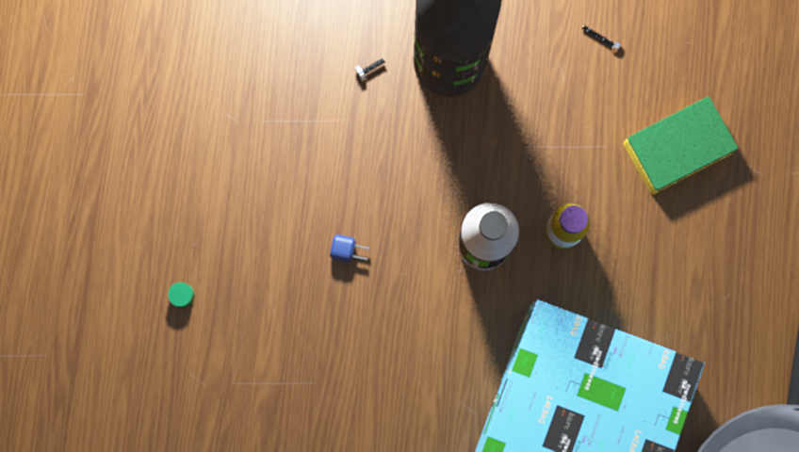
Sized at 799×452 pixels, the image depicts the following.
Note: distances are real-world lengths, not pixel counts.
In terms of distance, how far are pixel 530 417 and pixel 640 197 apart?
1.020 ft

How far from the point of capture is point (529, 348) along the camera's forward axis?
54.12 inches

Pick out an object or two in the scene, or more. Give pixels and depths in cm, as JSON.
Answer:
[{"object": "cylinder", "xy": [181, 295], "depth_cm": 146.1}, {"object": "bottle", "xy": [567, 226], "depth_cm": 140.1}]

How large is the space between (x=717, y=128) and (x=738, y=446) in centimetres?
36.8

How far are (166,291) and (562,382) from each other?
472 millimetres

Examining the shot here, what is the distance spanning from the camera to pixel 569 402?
1.366 m

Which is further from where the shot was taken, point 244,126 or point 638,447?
point 244,126

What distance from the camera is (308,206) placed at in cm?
149.8

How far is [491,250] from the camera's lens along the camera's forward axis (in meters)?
1.369

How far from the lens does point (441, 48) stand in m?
1.329

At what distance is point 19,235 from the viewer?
149.2cm

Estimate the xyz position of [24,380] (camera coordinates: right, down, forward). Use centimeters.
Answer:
(-43.3, 17.9, 146.8)

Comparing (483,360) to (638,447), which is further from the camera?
(483,360)

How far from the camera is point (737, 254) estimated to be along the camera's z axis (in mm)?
1490

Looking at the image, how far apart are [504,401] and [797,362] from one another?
33.9cm

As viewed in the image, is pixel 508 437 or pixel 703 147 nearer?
pixel 508 437

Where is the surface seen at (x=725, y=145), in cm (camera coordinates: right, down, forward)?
(38.0, -9.4, 147.5)

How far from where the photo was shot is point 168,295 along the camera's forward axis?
4.794ft
